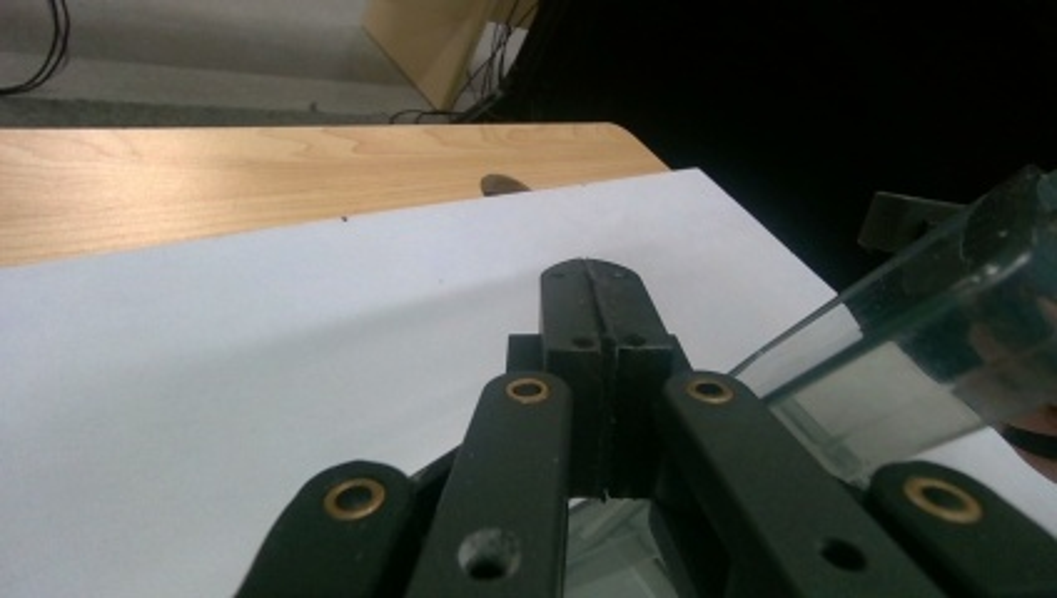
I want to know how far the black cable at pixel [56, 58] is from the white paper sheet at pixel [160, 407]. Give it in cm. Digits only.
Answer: 152.9
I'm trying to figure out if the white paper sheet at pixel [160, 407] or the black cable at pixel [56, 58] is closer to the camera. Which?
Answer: white paper sheet
